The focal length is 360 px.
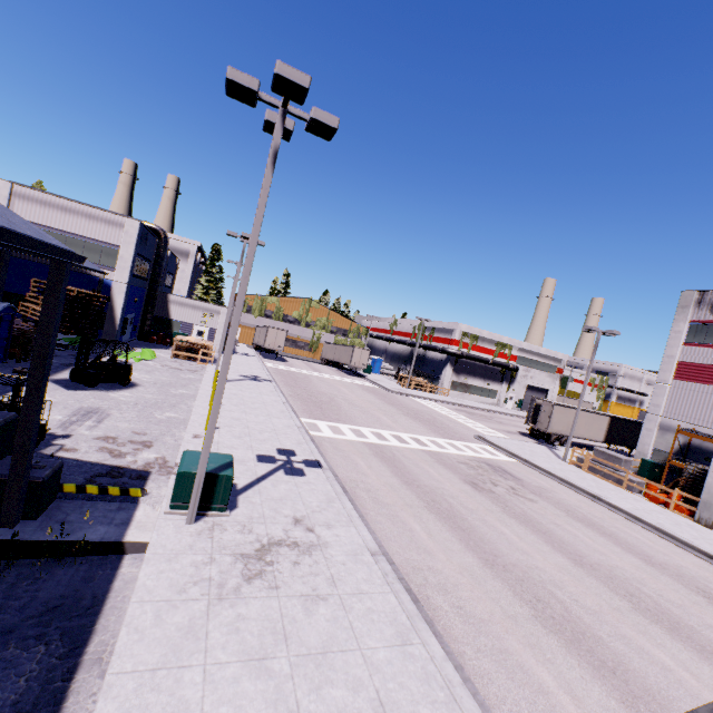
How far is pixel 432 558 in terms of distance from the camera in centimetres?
987

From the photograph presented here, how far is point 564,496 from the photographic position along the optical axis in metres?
18.6

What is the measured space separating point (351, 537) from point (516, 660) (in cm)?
424

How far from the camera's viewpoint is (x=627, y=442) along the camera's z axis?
118 ft

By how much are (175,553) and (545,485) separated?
19132mm

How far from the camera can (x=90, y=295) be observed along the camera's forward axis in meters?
15.2

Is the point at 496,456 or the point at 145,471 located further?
the point at 496,456

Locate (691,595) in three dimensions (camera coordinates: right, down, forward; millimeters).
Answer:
(10674, 7620, 11367)

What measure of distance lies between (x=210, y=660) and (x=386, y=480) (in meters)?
10.0

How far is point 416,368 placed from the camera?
61.3 metres

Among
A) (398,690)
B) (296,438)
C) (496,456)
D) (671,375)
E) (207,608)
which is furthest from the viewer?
(671,375)

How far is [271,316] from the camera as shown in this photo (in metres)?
60.5

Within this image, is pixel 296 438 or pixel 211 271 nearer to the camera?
pixel 296 438

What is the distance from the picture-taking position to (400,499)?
13211 mm

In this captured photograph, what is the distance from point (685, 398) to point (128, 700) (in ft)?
117

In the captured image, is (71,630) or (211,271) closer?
(71,630)

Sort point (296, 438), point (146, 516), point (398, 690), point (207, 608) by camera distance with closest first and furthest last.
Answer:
point (398, 690)
point (207, 608)
point (146, 516)
point (296, 438)

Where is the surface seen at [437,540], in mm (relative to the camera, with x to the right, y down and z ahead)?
(2466, 5628, 10883)

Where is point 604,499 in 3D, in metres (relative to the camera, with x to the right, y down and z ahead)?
(13.08, 7.55, 18.81)

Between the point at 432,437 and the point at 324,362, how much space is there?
3892cm

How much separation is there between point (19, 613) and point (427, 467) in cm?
1503

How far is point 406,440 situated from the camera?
2203 cm

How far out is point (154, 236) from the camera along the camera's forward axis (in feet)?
112
